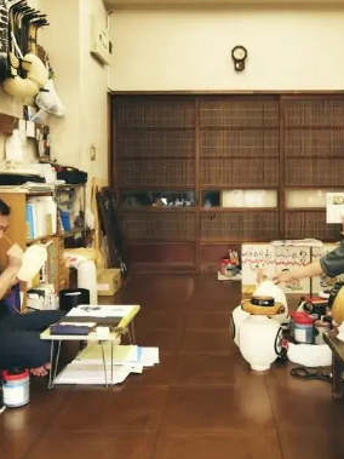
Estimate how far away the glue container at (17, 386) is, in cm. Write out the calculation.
Opposite edges: (15, 371), (15, 408)
True size ≈ 20.0 cm
Size in pixels = 408 − 371 = 37 px
Focal length ≈ 540 px
Distance from the camera = focal length × true size ÷ size in pixels = 540 × 20.0 ÷ 37 = 291.9 cm
